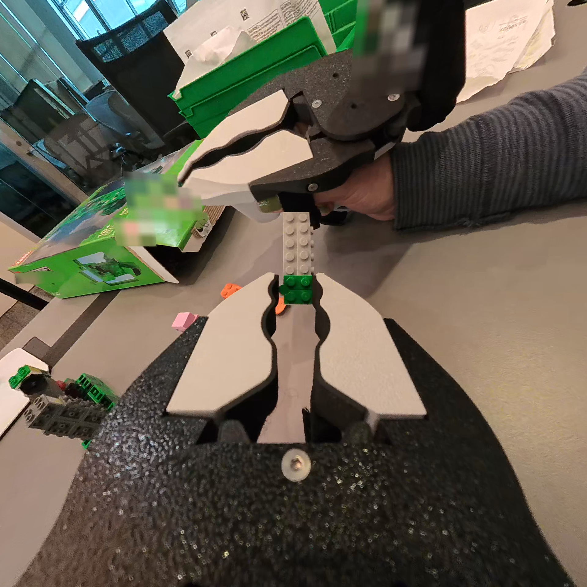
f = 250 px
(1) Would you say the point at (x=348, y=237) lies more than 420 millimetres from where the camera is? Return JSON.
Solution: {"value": false}
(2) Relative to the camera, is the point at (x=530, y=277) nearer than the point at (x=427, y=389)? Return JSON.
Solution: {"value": false}
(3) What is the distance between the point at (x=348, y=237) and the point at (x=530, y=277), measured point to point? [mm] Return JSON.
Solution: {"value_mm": 129}
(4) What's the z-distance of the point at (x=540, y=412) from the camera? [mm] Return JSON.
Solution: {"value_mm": 111}
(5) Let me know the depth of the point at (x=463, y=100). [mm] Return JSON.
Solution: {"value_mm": 278}
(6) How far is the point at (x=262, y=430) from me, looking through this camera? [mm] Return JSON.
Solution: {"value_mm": 156}
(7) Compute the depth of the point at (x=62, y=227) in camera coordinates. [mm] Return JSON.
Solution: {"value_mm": 380}
